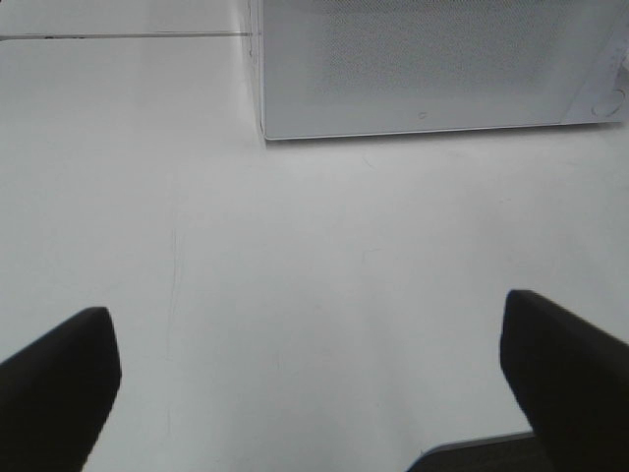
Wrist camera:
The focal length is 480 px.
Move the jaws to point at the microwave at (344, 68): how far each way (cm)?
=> Right by 3.6 cm, then up by 3.8 cm.
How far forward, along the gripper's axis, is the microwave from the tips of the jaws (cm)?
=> 38.8 cm.
